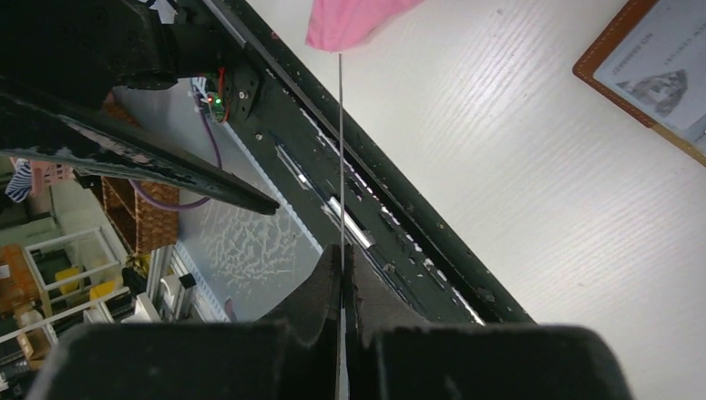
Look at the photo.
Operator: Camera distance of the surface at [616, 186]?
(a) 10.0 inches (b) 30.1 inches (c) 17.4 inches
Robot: a
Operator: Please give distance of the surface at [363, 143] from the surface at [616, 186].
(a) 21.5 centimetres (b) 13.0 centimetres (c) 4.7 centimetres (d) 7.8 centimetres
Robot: a
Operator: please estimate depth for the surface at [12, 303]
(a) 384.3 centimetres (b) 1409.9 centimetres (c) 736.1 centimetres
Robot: a
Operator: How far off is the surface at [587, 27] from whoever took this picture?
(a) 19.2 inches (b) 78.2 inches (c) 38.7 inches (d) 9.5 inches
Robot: d
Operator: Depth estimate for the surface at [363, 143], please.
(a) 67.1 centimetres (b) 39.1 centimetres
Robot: b
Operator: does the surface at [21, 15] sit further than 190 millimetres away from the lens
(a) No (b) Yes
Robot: a
